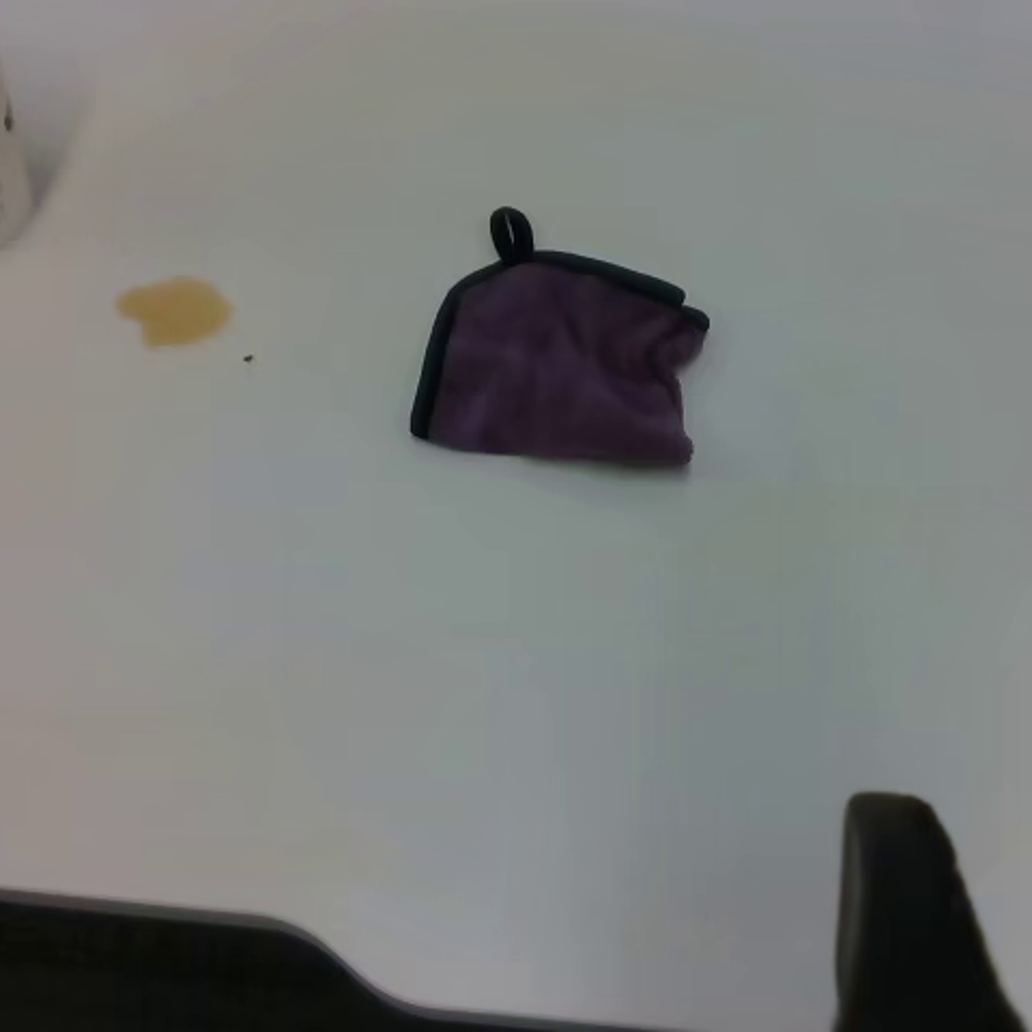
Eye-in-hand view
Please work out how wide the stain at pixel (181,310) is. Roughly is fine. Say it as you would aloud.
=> forty millimetres
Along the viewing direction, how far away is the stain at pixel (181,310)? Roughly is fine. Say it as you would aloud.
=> five hundred ninety-one millimetres
